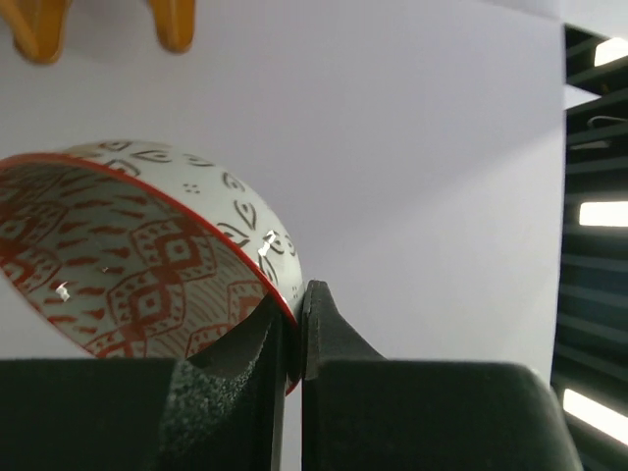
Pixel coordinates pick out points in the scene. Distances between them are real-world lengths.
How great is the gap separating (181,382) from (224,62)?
578mm

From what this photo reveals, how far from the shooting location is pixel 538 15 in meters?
0.670

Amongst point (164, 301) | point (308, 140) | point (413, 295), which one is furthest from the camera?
point (413, 295)

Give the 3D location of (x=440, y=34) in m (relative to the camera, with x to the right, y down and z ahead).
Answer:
(0.198, -0.333, 0.616)

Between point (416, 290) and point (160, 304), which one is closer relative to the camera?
point (160, 304)

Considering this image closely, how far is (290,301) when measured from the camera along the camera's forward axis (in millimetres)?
113

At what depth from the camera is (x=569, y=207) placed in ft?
5.926

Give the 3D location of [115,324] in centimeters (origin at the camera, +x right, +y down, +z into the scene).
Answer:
(-9.0, 3.7, 17.0)

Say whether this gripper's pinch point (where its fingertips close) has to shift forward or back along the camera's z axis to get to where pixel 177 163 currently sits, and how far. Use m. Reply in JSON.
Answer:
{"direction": "back", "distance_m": 0.037}

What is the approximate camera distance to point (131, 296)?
17.1cm

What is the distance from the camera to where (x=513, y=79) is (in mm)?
652

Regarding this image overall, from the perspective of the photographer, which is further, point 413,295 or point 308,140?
point 413,295

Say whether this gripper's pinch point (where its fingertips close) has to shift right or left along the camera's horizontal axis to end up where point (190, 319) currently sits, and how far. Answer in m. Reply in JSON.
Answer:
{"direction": "left", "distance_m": 0.050}

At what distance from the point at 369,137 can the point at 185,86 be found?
0.272 meters

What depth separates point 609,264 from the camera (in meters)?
1.624

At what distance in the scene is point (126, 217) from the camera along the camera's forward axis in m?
0.153

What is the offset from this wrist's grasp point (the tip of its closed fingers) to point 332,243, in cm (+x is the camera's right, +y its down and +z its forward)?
(2.9, -1.4, 42.6)

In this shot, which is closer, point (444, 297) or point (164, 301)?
point (164, 301)

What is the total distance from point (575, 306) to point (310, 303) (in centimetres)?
205.6

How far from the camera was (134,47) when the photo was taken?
0.505 m

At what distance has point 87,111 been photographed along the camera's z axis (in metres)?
0.492

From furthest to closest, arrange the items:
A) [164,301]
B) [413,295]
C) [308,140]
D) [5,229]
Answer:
[413,295], [308,140], [164,301], [5,229]

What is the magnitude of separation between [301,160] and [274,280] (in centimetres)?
47.1

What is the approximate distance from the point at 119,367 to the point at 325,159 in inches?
21.83

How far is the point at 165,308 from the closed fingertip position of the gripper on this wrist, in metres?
0.067

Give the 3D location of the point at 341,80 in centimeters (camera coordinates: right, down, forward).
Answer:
(3.7, -24.0, 57.6)

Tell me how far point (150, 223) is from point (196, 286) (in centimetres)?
3.4
